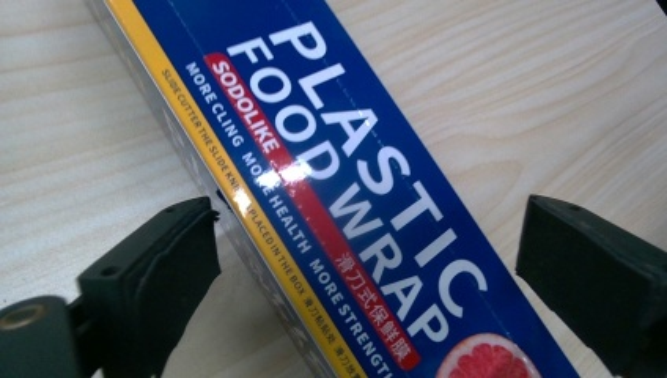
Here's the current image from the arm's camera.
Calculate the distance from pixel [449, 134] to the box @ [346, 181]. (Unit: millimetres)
93 mm.

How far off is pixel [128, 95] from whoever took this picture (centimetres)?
12.4 cm.

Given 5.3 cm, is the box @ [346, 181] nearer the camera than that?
No.

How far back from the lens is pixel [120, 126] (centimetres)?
12.1 cm.

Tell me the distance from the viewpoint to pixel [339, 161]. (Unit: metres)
0.086 m.

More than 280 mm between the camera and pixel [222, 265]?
No.

